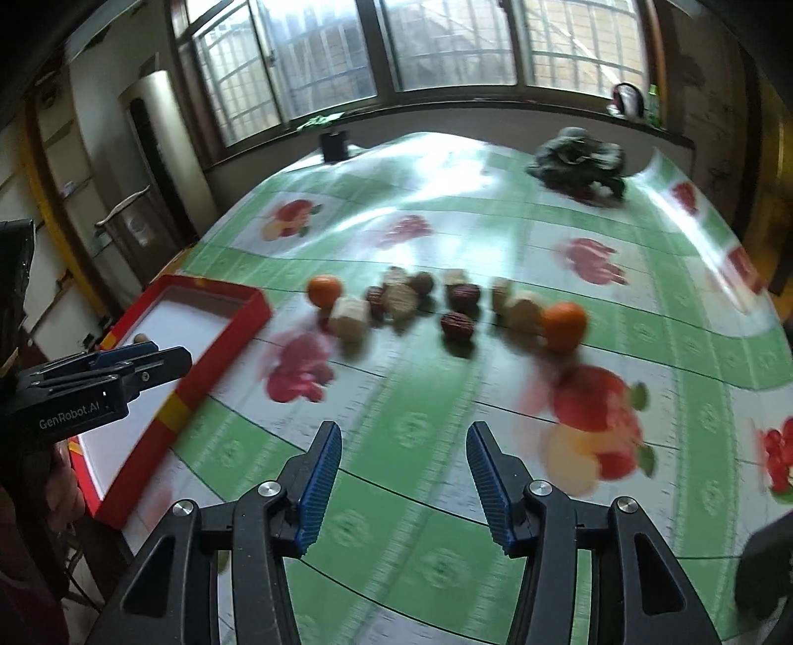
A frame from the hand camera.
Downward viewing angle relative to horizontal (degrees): 42
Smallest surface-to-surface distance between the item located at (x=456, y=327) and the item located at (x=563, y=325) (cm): 4.7
